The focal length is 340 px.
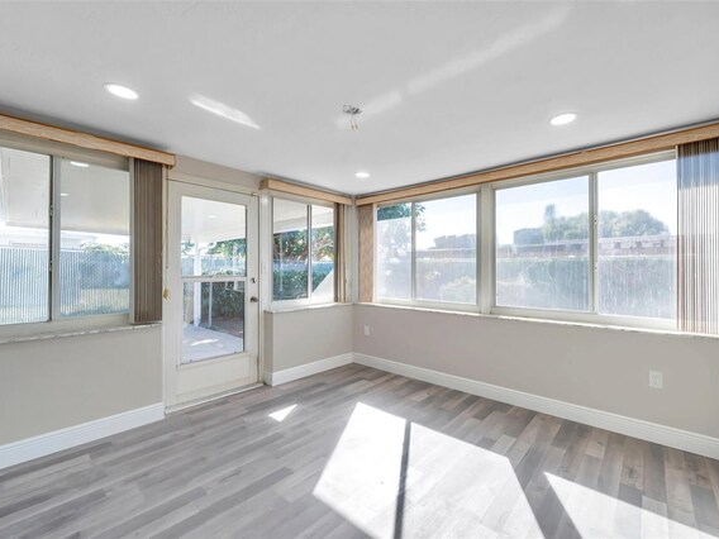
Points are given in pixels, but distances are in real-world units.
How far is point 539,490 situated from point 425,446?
2.60 feet

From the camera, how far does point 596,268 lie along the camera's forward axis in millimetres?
2976

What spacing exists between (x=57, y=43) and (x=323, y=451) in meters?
2.80

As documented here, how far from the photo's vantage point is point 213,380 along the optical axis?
350 cm

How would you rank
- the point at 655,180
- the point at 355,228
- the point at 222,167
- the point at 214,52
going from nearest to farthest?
the point at 214,52
the point at 655,180
the point at 222,167
the point at 355,228

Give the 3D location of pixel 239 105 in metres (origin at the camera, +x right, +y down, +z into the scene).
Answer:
(-0.77, -1.06, 2.20)

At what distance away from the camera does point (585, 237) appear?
304 centimetres

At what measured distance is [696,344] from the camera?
2.40 meters

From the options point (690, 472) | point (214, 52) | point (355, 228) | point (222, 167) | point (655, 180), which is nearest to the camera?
point (214, 52)

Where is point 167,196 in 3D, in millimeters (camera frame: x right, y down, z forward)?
(-1785, -679, 3172)

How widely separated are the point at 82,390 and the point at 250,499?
1.68 meters

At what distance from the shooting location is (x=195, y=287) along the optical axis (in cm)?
340

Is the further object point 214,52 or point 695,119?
point 695,119

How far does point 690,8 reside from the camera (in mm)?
1343

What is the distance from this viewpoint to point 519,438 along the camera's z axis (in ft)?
8.70

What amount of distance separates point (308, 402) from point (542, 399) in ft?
7.32

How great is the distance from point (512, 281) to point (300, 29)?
9.79ft

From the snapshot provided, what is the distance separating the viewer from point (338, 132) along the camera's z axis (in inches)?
102

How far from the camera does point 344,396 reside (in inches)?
139

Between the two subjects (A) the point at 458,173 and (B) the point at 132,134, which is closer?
(B) the point at 132,134

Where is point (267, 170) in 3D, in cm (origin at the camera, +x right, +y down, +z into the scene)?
(-99, -107, 365)

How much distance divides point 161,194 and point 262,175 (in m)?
1.11

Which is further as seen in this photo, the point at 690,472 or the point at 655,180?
the point at 655,180
